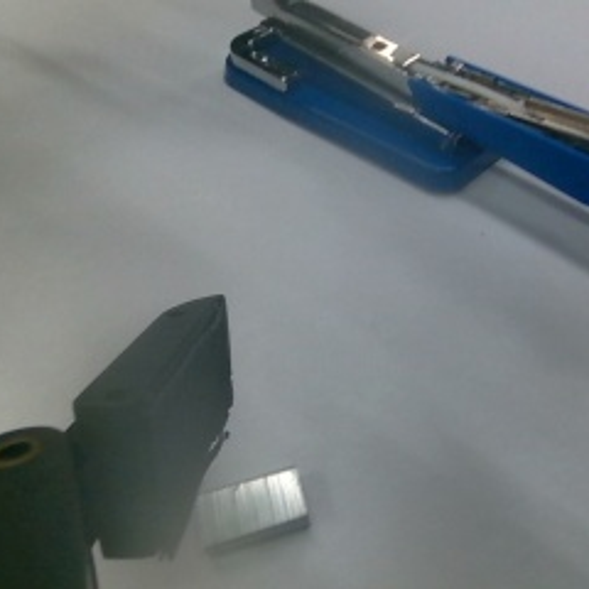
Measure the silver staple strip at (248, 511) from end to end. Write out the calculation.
True span ≈ 2.4 cm
Edges: (203, 524), (302, 496)
Span in the image = √((302 - 203)² + (524 - 496)²) = 103 px
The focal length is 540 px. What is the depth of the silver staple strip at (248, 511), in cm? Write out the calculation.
Distance = focal length × true span / span in the image = 540 × 2.4 / 103 = 12.6 cm
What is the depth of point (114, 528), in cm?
6.6
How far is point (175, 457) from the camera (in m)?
0.070
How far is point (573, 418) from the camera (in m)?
0.144
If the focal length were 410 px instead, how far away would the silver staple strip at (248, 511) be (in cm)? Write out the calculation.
Distance = focal length × true span / span in the image = 410 × 2.4 / 103 = 9.6 cm
